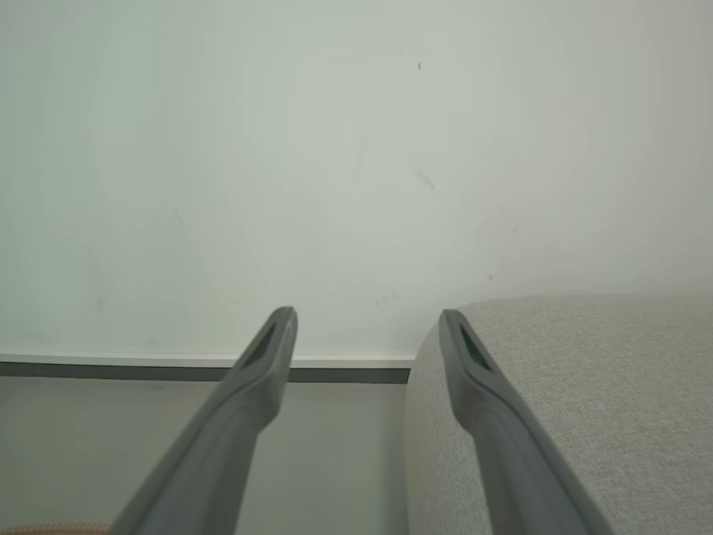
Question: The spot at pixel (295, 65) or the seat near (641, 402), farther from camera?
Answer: spot at pixel (295, 65)

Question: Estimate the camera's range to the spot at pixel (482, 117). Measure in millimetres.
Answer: 557

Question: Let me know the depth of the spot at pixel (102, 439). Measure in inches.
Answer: 26.1

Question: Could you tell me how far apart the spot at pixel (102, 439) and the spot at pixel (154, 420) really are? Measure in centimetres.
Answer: 9.2

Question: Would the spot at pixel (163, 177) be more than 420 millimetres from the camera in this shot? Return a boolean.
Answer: True

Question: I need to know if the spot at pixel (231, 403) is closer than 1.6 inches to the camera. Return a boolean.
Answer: False

